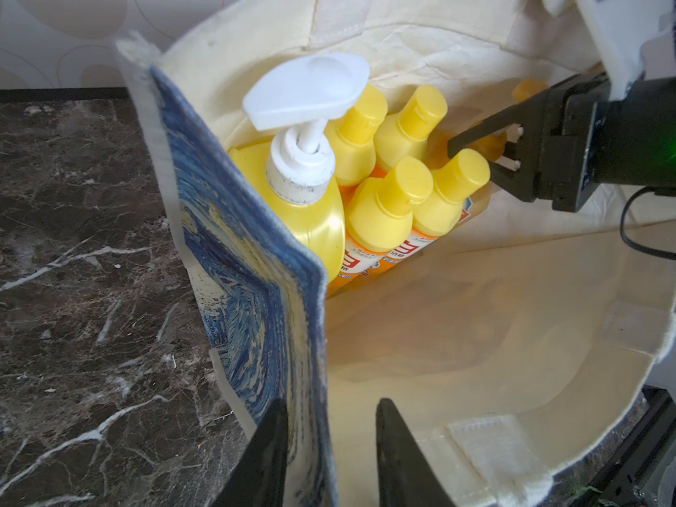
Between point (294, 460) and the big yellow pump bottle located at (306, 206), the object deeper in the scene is the big yellow pump bottle located at (306, 206).
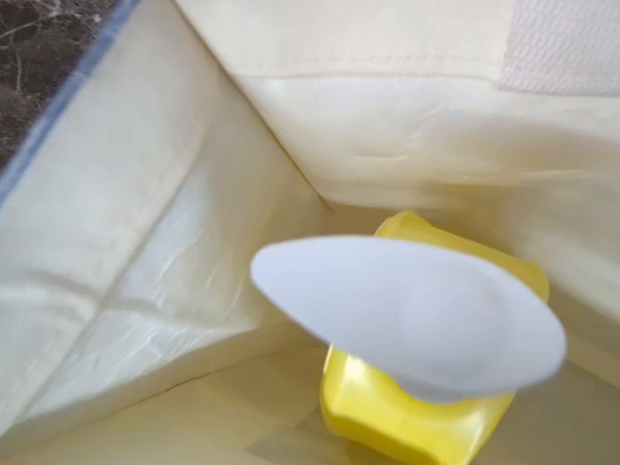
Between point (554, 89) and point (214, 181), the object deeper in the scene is point (214, 181).
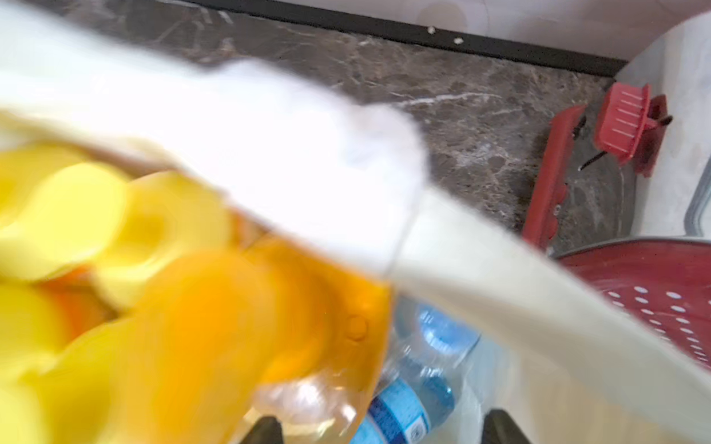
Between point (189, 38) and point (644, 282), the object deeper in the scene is point (189, 38).
